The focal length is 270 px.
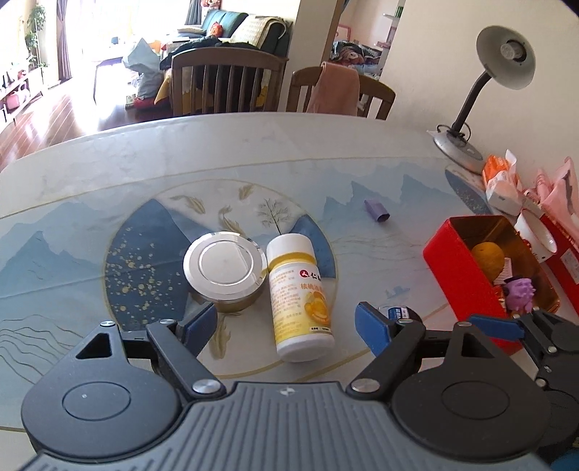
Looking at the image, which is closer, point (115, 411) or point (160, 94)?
point (115, 411)

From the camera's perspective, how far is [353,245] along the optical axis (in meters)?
0.310

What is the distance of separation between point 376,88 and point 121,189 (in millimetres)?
981

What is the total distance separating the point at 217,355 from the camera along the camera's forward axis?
0.658 feet

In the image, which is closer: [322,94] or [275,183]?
[275,183]

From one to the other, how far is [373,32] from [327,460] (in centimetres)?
484.5

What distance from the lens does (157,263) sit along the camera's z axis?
0.801 feet

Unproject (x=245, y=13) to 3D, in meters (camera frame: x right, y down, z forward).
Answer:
(-0.404, -2.233, 1.935)

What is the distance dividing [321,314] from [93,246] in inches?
9.52

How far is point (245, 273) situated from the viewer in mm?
229

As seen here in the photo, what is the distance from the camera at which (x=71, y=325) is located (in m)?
0.179

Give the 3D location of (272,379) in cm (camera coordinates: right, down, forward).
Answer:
(-1.1, 11.0, 19.6)

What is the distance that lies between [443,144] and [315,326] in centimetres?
64.8

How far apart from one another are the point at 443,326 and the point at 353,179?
24.9 centimetres

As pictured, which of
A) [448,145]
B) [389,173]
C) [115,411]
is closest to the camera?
[115,411]

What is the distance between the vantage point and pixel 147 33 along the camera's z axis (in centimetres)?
276.1

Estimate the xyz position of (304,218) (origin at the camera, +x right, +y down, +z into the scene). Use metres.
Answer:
(0.021, -0.028, 0.324)

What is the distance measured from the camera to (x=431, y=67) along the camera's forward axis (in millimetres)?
768

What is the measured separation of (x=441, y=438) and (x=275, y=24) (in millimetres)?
2098

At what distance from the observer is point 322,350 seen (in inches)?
7.45

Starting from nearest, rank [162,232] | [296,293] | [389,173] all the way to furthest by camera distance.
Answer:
1. [296,293]
2. [162,232]
3. [389,173]

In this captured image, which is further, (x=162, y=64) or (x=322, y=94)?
(x=162, y=64)

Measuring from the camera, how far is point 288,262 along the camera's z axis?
22.5 cm
